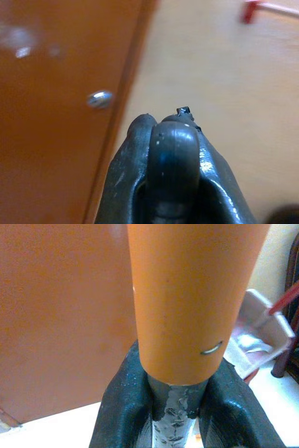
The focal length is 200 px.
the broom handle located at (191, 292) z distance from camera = 4.8 cm
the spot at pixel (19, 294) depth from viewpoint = 58.6 cm
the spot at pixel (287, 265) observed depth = 66.2 cm
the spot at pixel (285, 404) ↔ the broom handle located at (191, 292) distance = 99.5 cm
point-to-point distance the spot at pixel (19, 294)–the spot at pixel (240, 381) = 67.5 cm
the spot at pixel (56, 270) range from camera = 56.1 cm
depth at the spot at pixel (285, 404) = 81.5 cm
